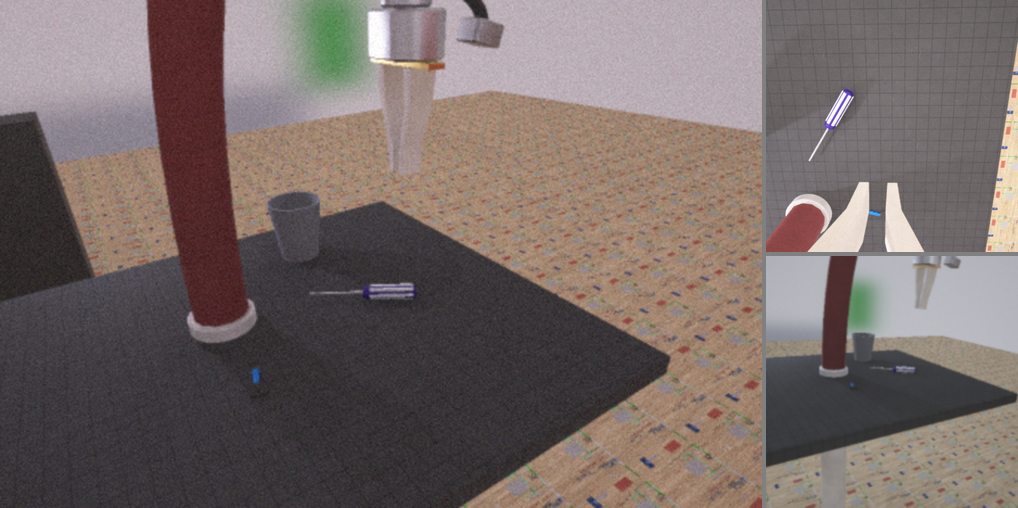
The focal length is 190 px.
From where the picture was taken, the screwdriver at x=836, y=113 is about 32.9cm away.
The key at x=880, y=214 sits 39.9cm from the camera.
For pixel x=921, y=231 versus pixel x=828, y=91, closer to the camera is pixel x=828, y=91.
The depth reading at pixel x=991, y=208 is 39.3cm.
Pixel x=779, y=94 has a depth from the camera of 34.3cm.
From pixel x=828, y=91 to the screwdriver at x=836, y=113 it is 4.6cm.
